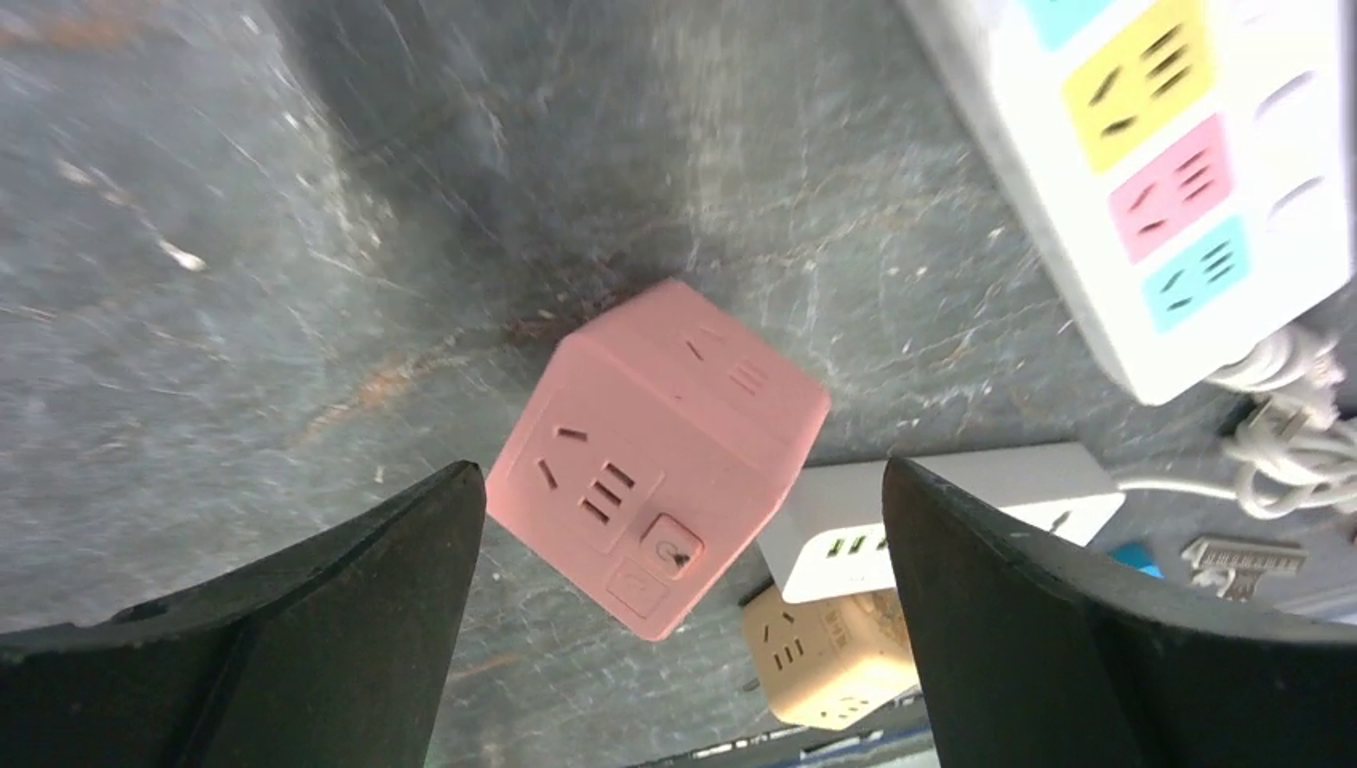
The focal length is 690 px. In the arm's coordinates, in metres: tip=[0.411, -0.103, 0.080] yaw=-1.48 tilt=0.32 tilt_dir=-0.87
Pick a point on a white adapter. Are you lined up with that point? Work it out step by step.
White adapter: at (1044, 484)
Spot straight below the gripper: (680, 472)
Gap right in the picture ≈ 0.172 m
Gap up in the picture ≈ -0.111 m
Picture right, in the arm's axes = (cos(yaw), sin(yaw)) = (cos(-1.48), sin(-1.48)) = (0.091, -0.996)
Picture up, in the arm's axes = (-sin(yaw), cos(yaw)) = (0.996, 0.091)
Move = gap right · picture right + gap up · picture up = 0.172 · (0.091, -0.996) + (-0.111) · (0.996, 0.091) = (-0.095, -0.181) m
Goal = tip + move = (0.411, -0.103) + (-0.095, -0.181) = (0.316, -0.284) m
Distance to move = √((-0.095)² + (-0.181)²) = 0.204 m
Lined up (within 0.02 m)? 0.204 ≥ 0.02, so no
